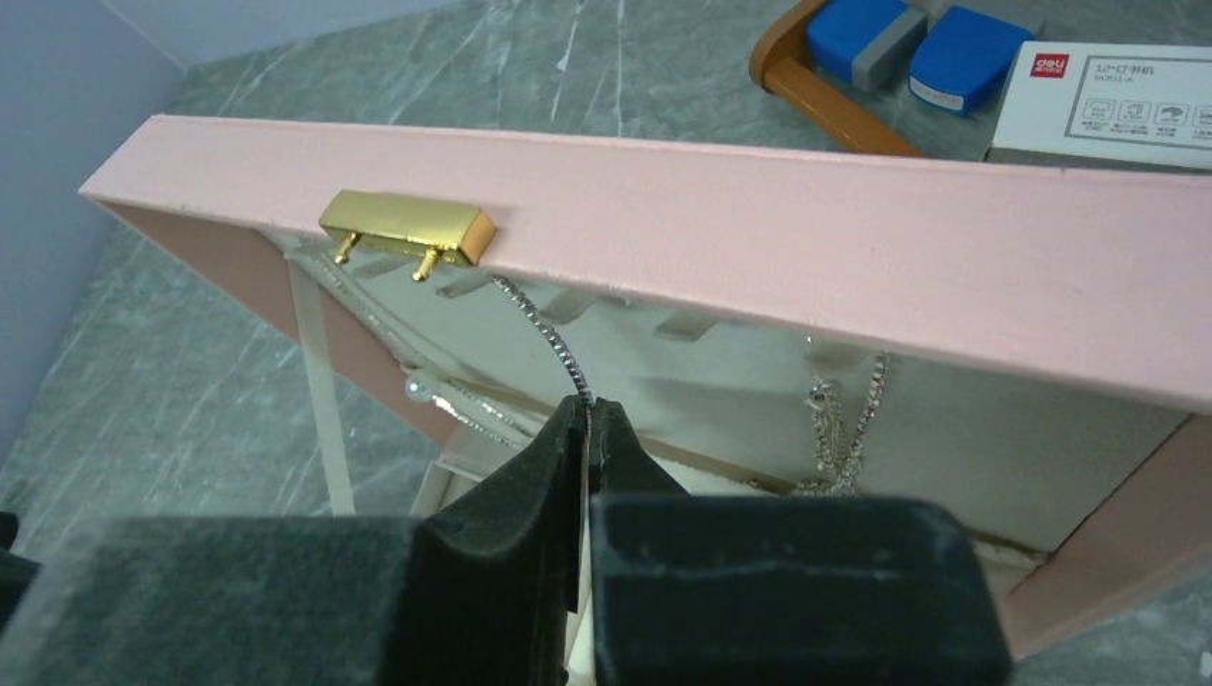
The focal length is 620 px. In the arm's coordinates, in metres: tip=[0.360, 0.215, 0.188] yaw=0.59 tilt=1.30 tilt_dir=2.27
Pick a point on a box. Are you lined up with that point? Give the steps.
Box: pixel (1104, 103)
Where the gripper would land if it went straight down: (593, 417)
Offset right in the picture ≈ 0.174 m
Offset up in the picture ≈ 0.150 m
Picture right, in the arm's axes = (cos(yaw), sin(yaw)) = (cos(0.59), sin(0.59)) = (0.831, 0.556)
Picture up, in the arm's axes = (-sin(yaw), cos(yaw)) = (-0.556, 0.831)
Move = offset right × picture right + offset up × picture up = 0.174 × (0.831, 0.556) + 0.150 × (-0.556, 0.831) = (0.061, 0.221) m
New position = tip + move = (0.360, 0.215) + (0.061, 0.221) = (0.421, 0.436) m
Length of the move = √(0.061² + 0.221²) = 0.229 m
Lined up (within 0.02 m)? 0.229 ≥ 0.02, so no
